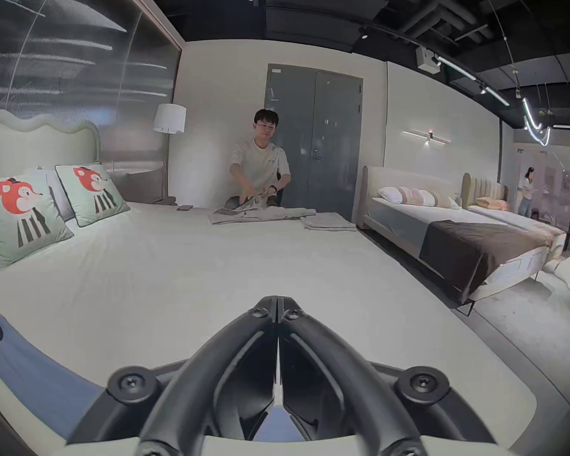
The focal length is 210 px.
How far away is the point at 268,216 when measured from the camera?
1.221m

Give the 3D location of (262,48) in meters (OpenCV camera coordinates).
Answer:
(-0.324, -2.577, 2.258)

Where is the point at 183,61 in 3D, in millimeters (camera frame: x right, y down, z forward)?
(-1537, -2462, 2202)

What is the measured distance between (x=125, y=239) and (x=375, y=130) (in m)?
3.262

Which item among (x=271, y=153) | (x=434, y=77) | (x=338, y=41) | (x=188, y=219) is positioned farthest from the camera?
(x=434, y=77)

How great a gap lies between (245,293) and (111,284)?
1.242 ft

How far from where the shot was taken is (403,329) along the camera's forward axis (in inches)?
15.95

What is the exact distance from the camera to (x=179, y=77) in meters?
2.277

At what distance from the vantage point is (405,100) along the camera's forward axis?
2.595 metres

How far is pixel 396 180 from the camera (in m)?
2.753

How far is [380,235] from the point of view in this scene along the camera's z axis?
2620 millimetres

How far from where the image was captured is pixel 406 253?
201.9cm

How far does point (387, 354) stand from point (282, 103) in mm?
2976

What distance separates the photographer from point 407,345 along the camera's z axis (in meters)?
0.355

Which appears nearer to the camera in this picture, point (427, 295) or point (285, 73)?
point (427, 295)

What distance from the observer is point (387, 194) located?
8.427 ft

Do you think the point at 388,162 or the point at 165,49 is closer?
the point at 165,49

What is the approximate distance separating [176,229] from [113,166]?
54.84 inches

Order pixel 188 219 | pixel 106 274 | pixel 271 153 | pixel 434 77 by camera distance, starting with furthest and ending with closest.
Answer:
1. pixel 434 77
2. pixel 271 153
3. pixel 188 219
4. pixel 106 274

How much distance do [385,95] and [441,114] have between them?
4.140ft

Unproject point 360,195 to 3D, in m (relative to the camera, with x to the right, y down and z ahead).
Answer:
(1.148, -0.486, 3.021)

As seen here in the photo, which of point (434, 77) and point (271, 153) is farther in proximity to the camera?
point (434, 77)

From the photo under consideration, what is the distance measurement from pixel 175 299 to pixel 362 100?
3.316 m
